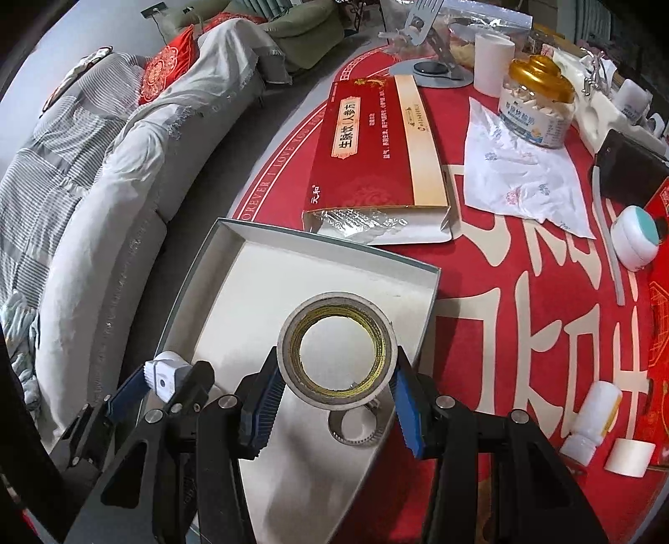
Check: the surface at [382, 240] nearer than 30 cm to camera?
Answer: yes
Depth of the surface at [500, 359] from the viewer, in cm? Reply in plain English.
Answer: Measured from the camera, the surface at [500, 359] is 15.7 cm away.
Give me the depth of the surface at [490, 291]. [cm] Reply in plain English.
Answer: The surface at [490, 291] is at a depth of 17.7 cm.
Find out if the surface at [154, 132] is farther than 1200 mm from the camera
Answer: no
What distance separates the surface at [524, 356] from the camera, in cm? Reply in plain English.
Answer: From the viewpoint of this photo, the surface at [524, 356] is 15.2 cm away.
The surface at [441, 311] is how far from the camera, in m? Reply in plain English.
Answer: The surface at [441, 311] has a depth from the camera of 0.182 m.
